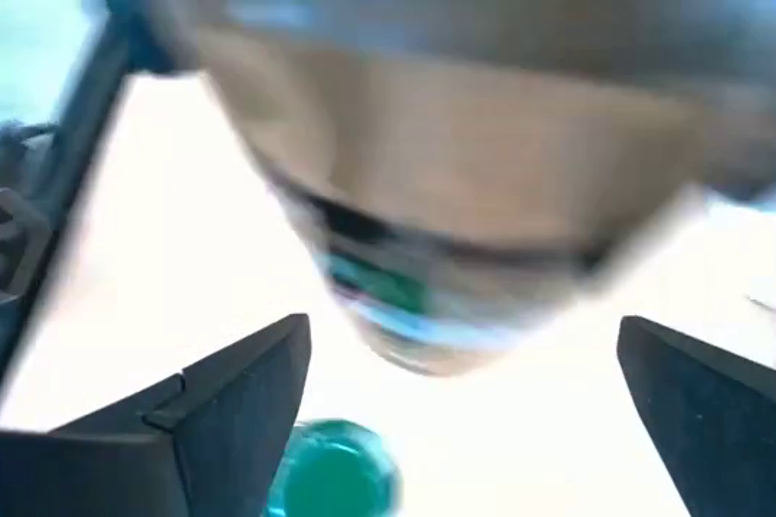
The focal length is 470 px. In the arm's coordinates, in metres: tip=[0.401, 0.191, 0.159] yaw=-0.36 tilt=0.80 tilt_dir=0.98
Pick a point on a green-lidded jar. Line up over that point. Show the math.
Green-lidded jar: pixel (336, 481)
Where the gripper would land: (375, 409)
Gap right in the picture: about -0.025 m
Gap up in the picture: about -0.033 m
Picture right, in the arm's axes = (cos(yaw), sin(yaw)) = (cos(-0.36), sin(-0.36)) = (0.936, -0.352)
Picture up, in the arm's axes = (-sin(yaw), cos(yaw)) = (0.352, 0.936)
Move = gap right * picture right + gap up * picture up = -0.025 * (0.936, -0.352) + (-0.033) * (0.352, 0.936) = (-0.035, -0.022) m
Goal = tip + move = (0.401, 0.191) + (-0.035, -0.022) = (0.366, 0.169) m
Distance to move = sqrt((-0.035)^2 + (-0.022)^2) = 0.041 m
Already lined up (within 0.02 m)? 0.041 >= 0.02, so no
